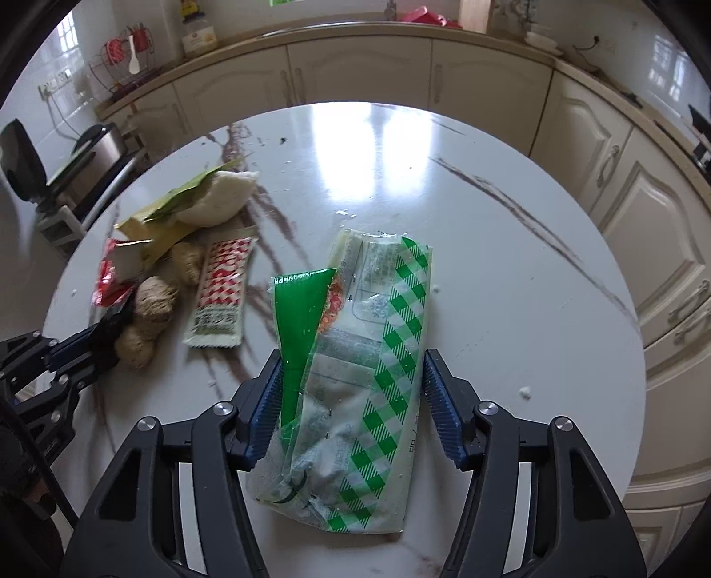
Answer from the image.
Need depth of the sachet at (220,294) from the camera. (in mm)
Around 147 millimetres
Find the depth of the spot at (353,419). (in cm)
Around 8 centimetres
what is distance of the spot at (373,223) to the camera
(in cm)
Around 17 centimetres
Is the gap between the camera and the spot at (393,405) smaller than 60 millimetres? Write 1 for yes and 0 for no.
0
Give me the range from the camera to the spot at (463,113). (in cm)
Around 70 centimetres
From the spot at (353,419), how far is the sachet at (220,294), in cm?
Around 11 centimetres
